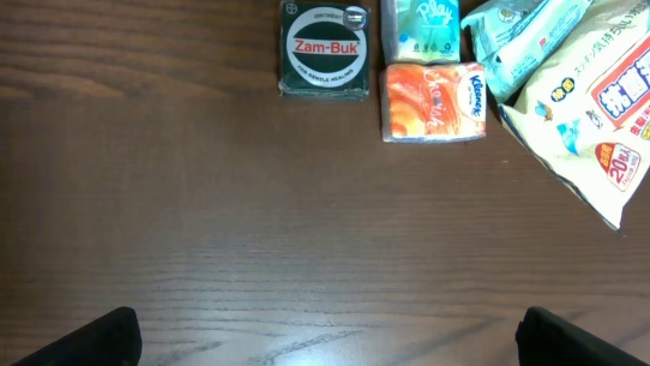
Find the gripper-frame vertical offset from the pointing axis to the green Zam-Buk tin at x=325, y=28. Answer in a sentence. The TCP, moving up or down in the end effector's frame to center on the green Zam-Buk tin at x=325, y=28, needs to go 56mm up.
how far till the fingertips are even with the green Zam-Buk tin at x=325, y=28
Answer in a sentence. Only counting the approach direction, the green Zam-Buk tin at x=325, y=28 is forward of the fingertip plane by 222mm.
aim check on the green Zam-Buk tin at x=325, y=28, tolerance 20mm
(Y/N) N
